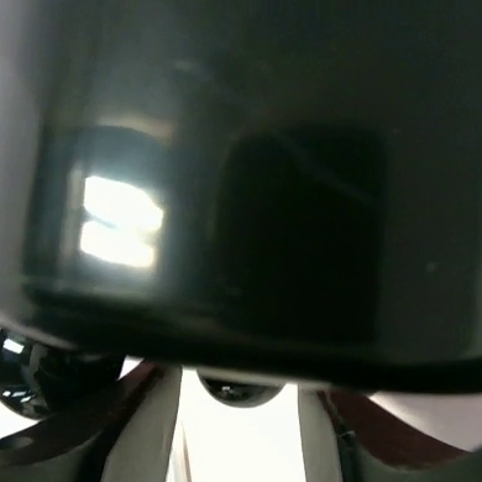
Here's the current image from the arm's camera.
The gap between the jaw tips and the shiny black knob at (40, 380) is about 61 millimetres.
